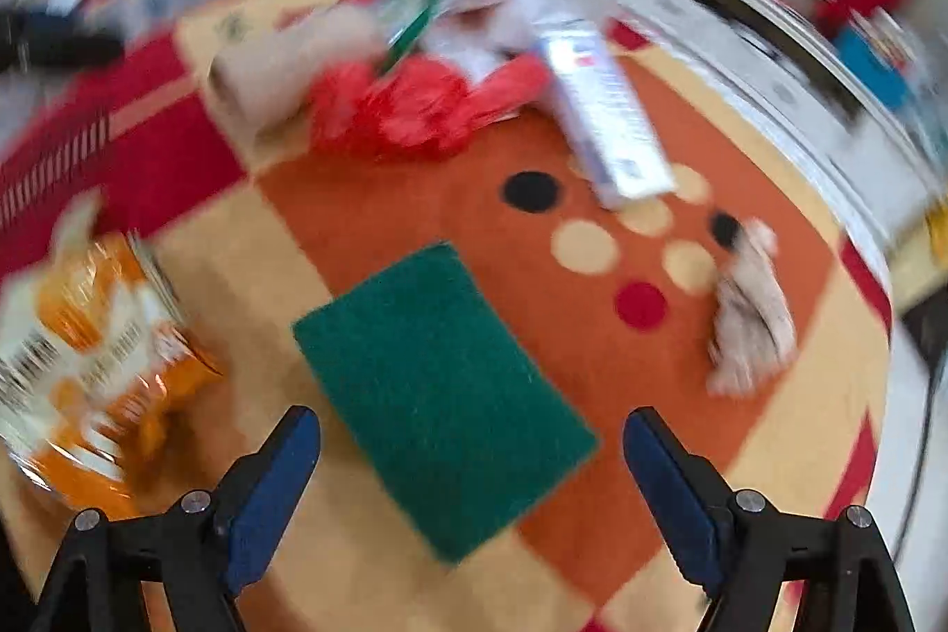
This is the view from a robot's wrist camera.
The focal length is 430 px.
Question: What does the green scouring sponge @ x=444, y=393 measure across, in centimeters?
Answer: It measures about 6.2 cm.

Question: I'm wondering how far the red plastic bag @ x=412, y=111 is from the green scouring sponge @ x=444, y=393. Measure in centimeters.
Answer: 13.0 cm or so.

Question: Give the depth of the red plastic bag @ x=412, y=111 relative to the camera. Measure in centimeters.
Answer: Somewhere near 18.5 cm.

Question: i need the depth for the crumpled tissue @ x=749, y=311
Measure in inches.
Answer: Depth: 6.7 in.

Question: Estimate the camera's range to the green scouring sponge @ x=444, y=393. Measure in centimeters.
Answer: Around 13.2 cm.

